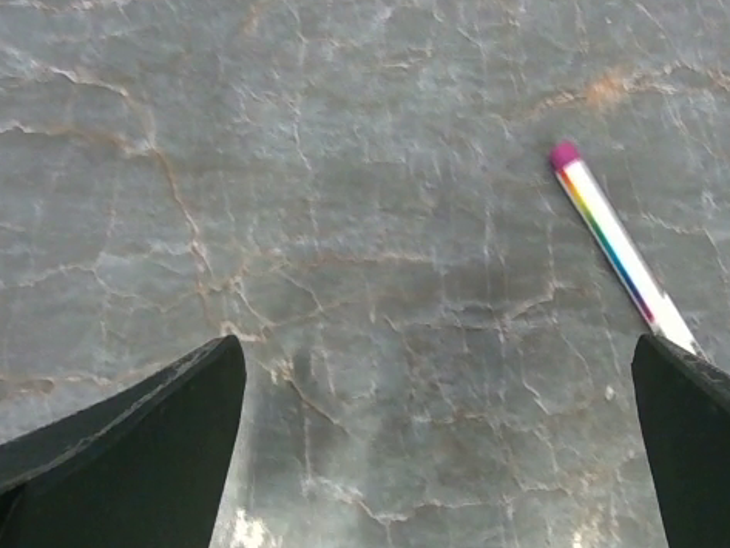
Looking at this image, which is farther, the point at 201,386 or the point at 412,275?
the point at 412,275

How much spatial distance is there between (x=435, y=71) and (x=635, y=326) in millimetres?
109

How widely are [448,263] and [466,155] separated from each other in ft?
0.123

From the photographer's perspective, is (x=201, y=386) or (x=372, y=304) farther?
(x=372, y=304)

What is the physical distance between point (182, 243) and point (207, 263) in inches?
0.40

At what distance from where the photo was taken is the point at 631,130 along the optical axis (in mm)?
223

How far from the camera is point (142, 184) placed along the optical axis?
225 mm

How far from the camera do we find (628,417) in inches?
8.22

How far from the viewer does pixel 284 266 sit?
8.64 inches

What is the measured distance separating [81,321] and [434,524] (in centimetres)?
12.6

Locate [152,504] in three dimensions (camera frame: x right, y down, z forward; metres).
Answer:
(-0.032, 0.035, 0.105)

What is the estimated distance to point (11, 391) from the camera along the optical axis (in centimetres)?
21.7

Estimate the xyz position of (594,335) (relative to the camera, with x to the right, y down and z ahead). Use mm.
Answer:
(76, 20, 213)

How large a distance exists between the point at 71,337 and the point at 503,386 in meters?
0.136

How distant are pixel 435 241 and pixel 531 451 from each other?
0.244 ft

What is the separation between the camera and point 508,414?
0.690ft

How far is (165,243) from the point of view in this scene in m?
0.222

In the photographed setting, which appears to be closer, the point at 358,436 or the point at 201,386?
the point at 201,386

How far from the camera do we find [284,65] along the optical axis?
229mm

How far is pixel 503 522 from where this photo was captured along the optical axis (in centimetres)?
20.6

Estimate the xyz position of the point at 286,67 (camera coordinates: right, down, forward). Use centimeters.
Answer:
(-2.6, -7.0, 22.9)
